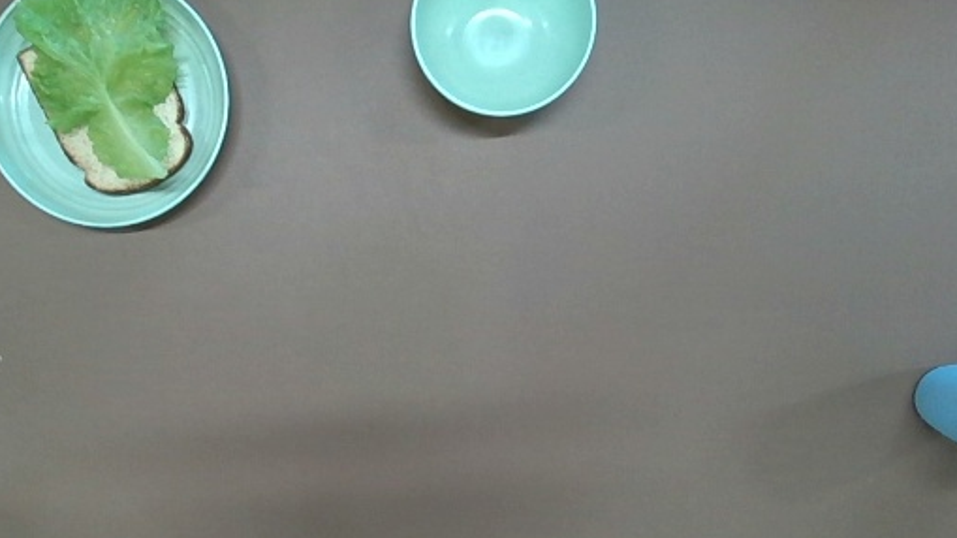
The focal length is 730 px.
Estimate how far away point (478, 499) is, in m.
0.618
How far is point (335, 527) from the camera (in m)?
0.622
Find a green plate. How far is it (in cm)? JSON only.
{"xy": [21, 143], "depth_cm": 58.2}
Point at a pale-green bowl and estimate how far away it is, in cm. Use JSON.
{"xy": [502, 4], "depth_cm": 56.6}
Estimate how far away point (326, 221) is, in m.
0.598
